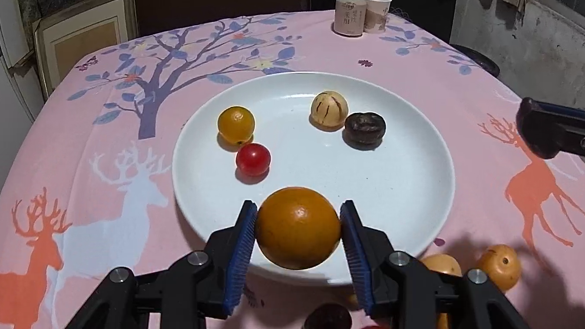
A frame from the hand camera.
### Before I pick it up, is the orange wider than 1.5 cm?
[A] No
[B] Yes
[B]

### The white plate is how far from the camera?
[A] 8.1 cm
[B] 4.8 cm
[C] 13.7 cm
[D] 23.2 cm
[D]

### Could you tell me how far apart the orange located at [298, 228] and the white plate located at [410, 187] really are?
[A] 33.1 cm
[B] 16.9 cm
[B]

